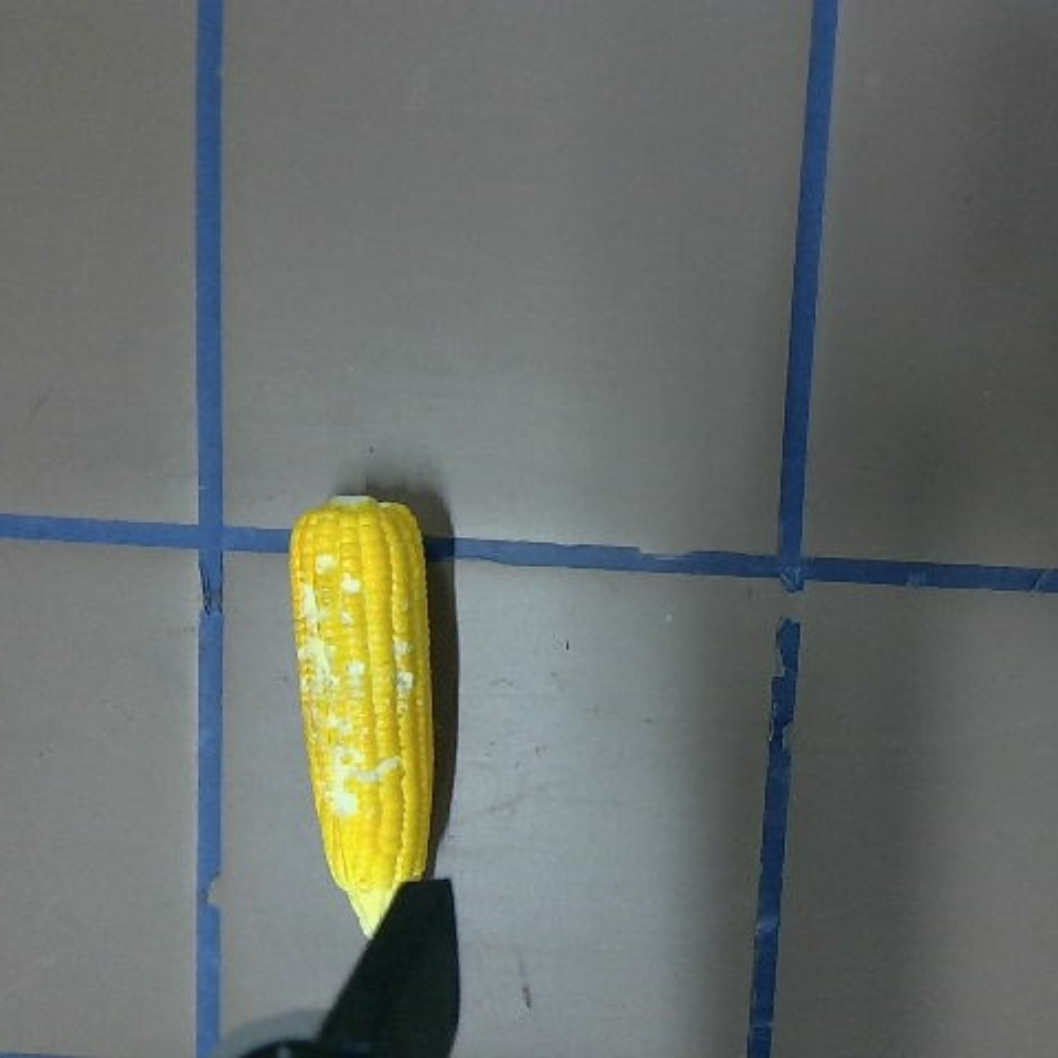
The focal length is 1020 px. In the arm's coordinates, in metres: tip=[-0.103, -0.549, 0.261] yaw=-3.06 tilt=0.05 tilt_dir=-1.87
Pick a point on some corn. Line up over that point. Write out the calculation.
Corn: at (362, 706)
Going straight down, the gripper lands at: (703, 627)
Error right in the picture ~ -0.130 m
Error up in the picture ~ -0.020 m
Picture right, in the arm's axes = (cos(yaw), sin(yaw)) = (cos(-3.06), sin(-3.06)) = (-0.997, -0.082)
Picture up, in the arm's axes = (-sin(yaw), cos(yaw)) = (0.082, -0.997)
Move = error right * picture right + error up * picture up = -0.130 * (-0.997, -0.082) + (-0.020) * (0.082, -0.997) = (0.128, 0.031) m
Goal = tip + move = (-0.103, -0.549) + (0.128, 0.031) = (0.025, -0.518) m
Length of the move = sqrt(0.128**2 + 0.031**2) = 0.132 m
Lined up before moving (within 0.02 m)? 0.132 >= 0.02, so no
